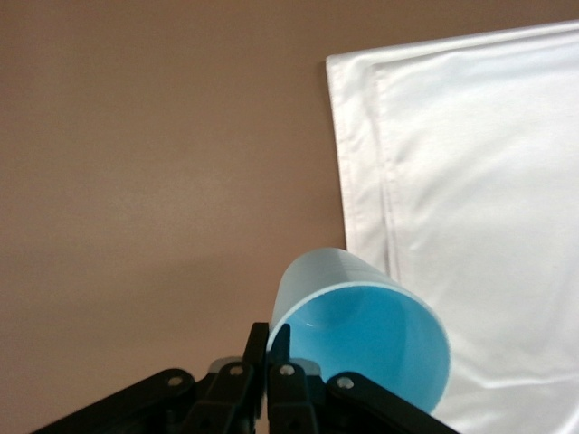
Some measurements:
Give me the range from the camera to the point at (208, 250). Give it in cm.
Around 37.1 centimeters.
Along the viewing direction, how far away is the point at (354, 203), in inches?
14.3 inches or so.
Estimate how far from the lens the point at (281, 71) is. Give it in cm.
Estimated at 35.8 centimeters.
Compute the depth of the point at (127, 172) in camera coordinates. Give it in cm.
I'd estimate 36.8 centimeters.
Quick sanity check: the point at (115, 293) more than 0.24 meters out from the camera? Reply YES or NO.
YES
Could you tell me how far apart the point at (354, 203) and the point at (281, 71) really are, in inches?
approx 6.1 inches
